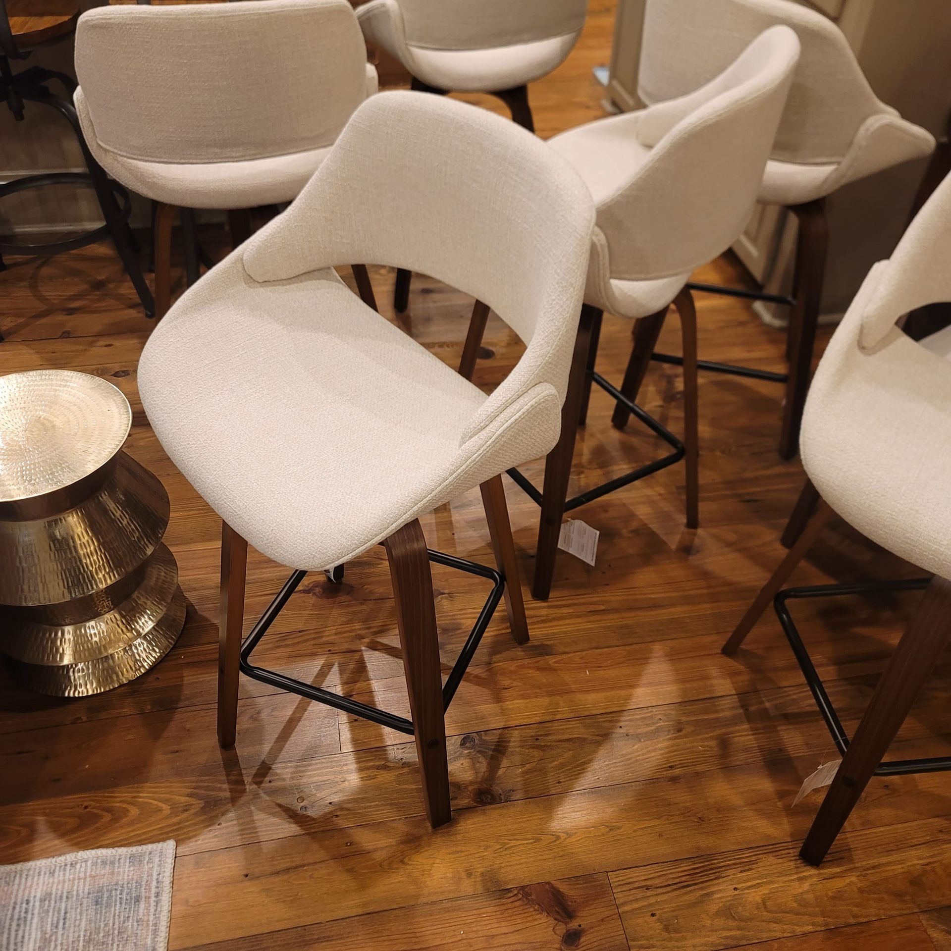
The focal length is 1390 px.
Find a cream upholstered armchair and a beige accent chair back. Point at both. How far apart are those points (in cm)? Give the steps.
Cream upholstered armchair: pixel (367, 389), depth ≈ 216.9 cm
Beige accent chair back: pixel (691, 166), depth ≈ 214.7 cm
Offset in the image plane ≈ 60.8 cm
Depth offset = 216.9 - 214.7 = 2.2 cm
Straight-line distance = √(offset in the image plane² + depth offset²) = √(60.8² + 2.2²) = 60.8 cm
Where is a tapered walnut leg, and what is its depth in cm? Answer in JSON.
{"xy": [420, 662], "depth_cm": 203.7}
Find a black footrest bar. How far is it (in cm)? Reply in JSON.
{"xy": [347, 701], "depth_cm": 224.3}
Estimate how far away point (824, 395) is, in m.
2.11
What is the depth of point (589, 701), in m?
2.50
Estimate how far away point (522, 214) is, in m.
2.04
